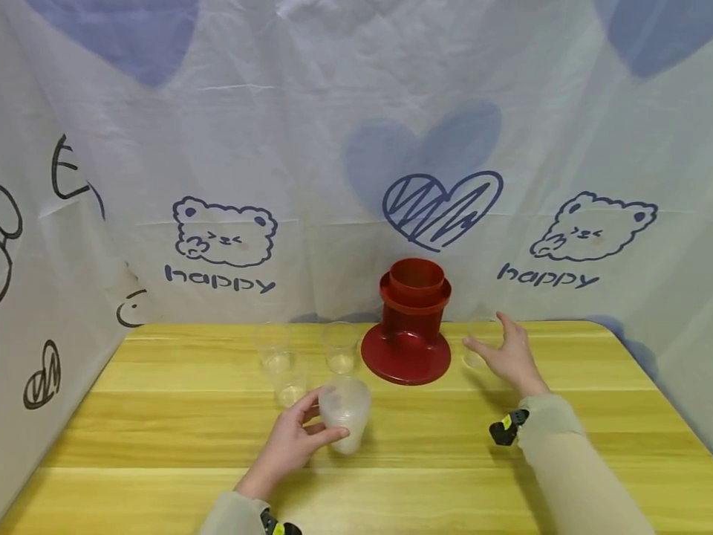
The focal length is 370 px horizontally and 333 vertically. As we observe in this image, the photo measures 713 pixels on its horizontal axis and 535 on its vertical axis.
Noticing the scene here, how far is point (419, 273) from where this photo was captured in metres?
0.615

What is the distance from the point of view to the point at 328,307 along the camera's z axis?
771 mm

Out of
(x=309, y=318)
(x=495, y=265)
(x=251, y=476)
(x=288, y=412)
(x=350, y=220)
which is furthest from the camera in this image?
(x=309, y=318)

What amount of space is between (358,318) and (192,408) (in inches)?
14.21

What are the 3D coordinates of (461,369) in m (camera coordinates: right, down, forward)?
(0.196, 0.213, 0.711)

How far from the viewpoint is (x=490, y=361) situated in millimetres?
577

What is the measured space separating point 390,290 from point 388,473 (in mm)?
298

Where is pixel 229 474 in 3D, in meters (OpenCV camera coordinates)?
(-0.186, 0.336, 0.537)

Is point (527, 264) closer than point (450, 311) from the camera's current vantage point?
Yes

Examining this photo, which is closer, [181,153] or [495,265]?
[181,153]

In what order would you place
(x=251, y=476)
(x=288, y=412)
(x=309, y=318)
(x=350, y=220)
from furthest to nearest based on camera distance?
(x=309, y=318) > (x=350, y=220) > (x=288, y=412) > (x=251, y=476)

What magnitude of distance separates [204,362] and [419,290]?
437mm

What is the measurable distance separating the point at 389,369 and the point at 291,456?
312 millimetres

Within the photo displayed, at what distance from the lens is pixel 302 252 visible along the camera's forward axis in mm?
656

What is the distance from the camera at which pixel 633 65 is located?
0.470 m

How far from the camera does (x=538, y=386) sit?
514 millimetres

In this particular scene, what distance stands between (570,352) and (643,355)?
13.1 cm

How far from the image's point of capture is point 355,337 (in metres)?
0.665

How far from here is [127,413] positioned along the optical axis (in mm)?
607

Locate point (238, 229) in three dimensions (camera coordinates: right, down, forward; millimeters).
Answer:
(-201, -70, 625)

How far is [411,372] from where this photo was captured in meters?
0.733

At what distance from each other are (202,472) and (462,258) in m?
0.566

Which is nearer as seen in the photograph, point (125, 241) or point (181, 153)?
point (181, 153)
